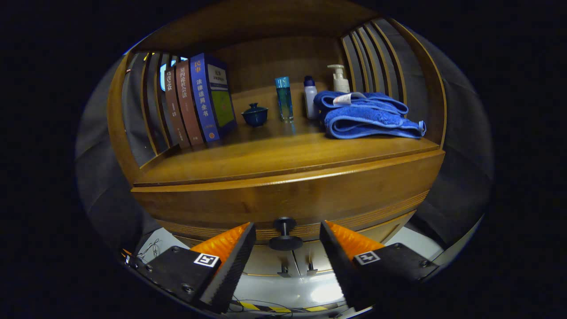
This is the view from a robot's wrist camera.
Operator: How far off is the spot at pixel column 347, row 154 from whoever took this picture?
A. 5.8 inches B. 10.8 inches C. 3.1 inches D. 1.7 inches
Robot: A.
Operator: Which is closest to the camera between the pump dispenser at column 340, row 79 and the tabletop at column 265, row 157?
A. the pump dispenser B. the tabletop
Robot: B.
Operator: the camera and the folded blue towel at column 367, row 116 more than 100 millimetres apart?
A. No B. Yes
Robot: B.
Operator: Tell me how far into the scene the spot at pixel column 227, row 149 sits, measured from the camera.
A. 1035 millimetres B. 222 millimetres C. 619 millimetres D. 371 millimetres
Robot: B.
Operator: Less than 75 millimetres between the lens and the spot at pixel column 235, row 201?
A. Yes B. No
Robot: B.
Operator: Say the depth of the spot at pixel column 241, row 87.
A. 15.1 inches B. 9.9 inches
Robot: A.
